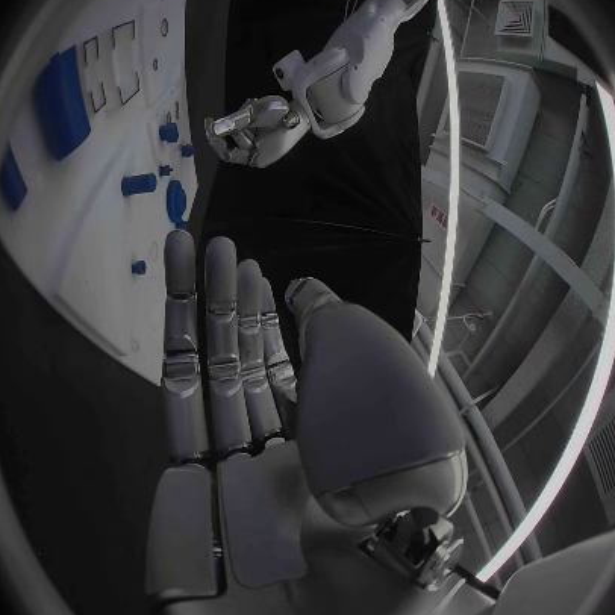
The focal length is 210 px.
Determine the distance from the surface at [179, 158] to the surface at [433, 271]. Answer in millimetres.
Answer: About 2709 millimetres apart.
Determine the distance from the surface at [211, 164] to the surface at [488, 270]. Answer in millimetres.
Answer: About 2954 millimetres apart.
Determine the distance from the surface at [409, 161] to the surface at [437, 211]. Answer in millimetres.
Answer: About 1651 millimetres apart.
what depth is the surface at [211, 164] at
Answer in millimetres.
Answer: It's about 538 millimetres away.
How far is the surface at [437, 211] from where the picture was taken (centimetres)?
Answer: Estimated at 219.8 centimetres.
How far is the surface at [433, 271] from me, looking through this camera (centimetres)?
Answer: Depth: 228.4 centimetres.
